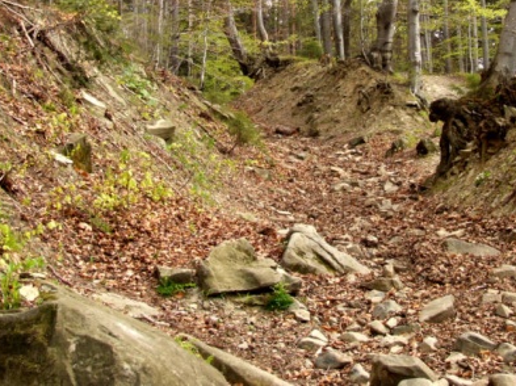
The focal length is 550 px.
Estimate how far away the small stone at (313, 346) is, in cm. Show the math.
Edges: (299, 340), (321, 349)
Physical span ≈ 20.7 cm
Apparent span = √((321 − 299)² + (349 − 340)²) = 24 px
Distance = focal length × physical span ÷ apparent span = 550 × 20.7 ÷ 24 = 474.4 cm
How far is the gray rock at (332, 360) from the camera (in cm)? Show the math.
Edges: (313, 360), (351, 360)
Physical span ≈ 30.6 cm
Apparent span = 351 − 313 = 38 px
Distance = focal length × physical span ÷ apparent span = 550 × 30.6 ÷ 38 = 442.9 cm
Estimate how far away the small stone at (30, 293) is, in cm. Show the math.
Edges: (18, 292), (39, 292)
Physical span ≈ 12.4 cm
Apparent span = 39 − 18 = 21 px
Distance = focal length × physical span ÷ apparent span = 550 × 12.4 ÷ 21 = 324.8 cm
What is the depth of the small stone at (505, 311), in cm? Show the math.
Edges: (494, 311), (513, 311)
Physical span ≈ 17.4 cm
Apparent span = 513 − 494 = 19 px
Distance = focal length × physical span ÷ apparent span = 550 × 17.4 ÷ 19 = 503.7 cm
